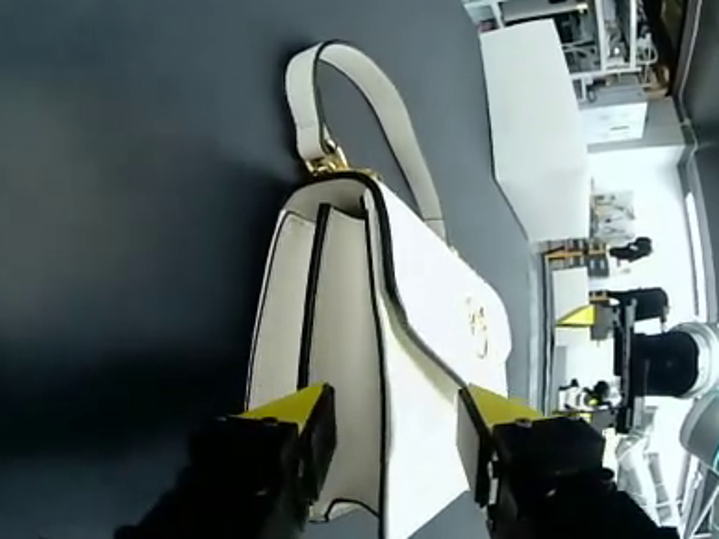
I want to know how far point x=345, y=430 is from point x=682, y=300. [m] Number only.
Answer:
5.600
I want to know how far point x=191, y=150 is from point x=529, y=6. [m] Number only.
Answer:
3.479
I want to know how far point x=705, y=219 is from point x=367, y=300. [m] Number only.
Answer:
5.663
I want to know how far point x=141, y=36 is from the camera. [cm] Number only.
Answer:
10.7
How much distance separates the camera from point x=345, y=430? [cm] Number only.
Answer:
12.5
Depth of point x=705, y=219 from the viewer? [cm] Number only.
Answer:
358.8
